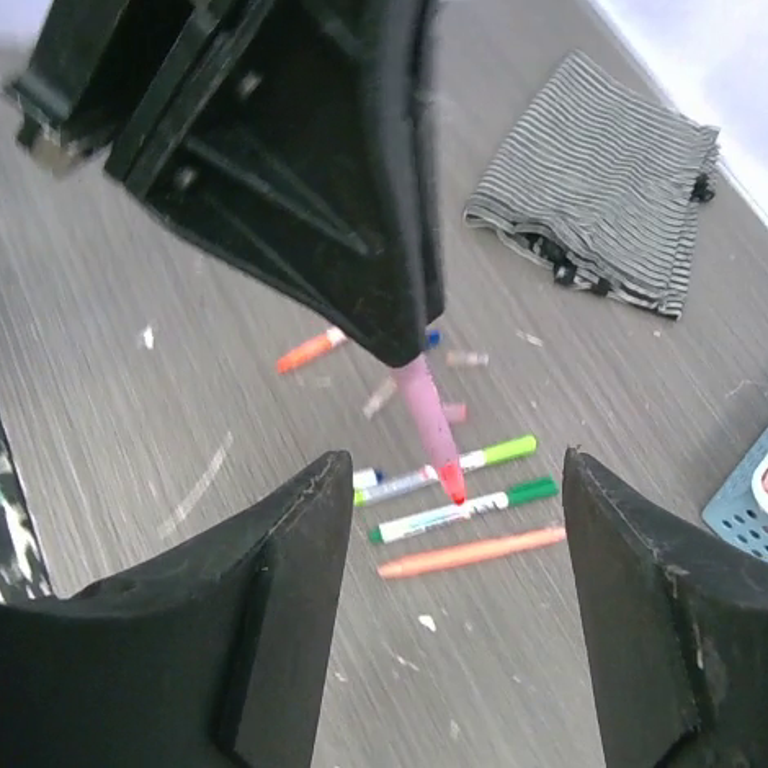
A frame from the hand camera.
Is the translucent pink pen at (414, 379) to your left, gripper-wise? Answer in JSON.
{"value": true}
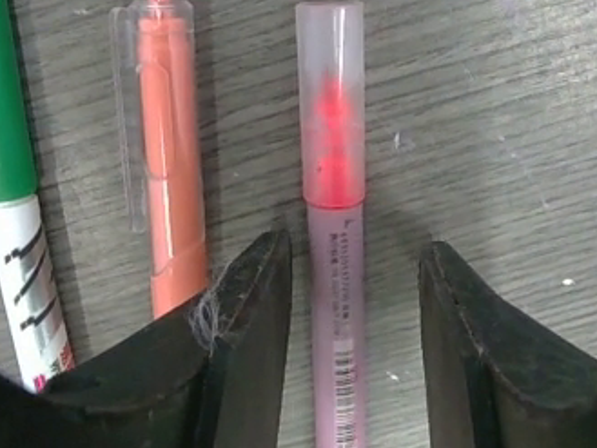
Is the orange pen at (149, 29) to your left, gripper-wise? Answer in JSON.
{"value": true}
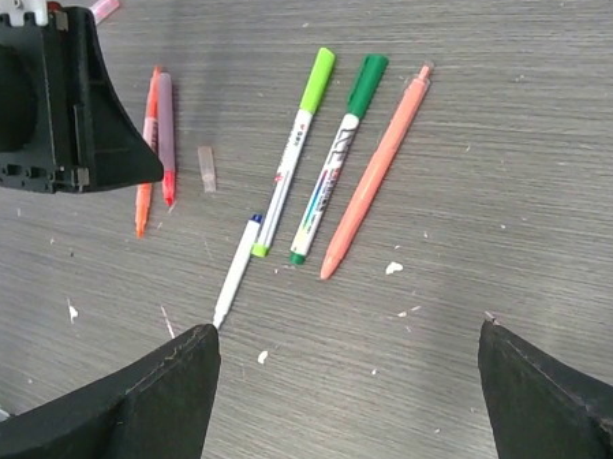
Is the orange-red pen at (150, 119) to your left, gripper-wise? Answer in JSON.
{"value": true}
